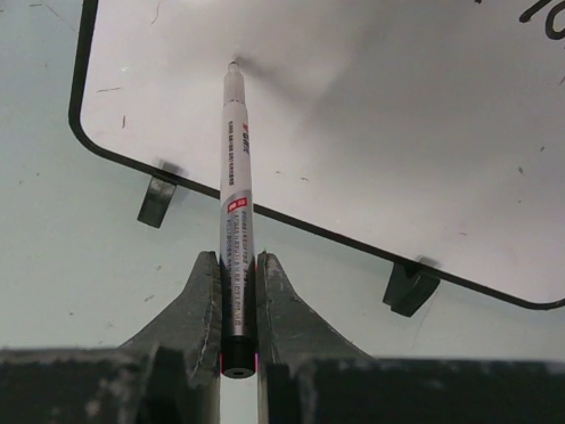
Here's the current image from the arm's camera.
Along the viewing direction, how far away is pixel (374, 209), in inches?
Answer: 10.1 in
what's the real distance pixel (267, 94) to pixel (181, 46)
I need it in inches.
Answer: 1.6 in
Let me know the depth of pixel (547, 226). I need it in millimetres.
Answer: 257 mm
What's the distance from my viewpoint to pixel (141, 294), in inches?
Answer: 10.5 in
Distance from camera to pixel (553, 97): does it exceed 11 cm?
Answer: yep
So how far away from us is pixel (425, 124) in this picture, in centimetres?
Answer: 22.0 cm
